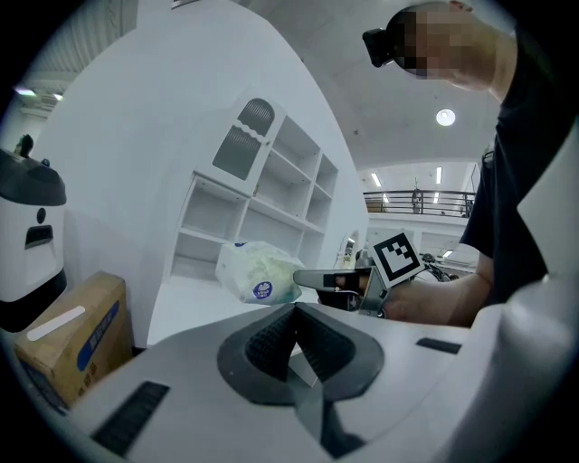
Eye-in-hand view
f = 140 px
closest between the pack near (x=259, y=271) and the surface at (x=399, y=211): The pack near (x=259, y=271)
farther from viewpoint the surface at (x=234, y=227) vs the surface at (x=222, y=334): The surface at (x=234, y=227)
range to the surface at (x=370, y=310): 150 millimeters
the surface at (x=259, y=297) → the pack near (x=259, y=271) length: 35 millimeters
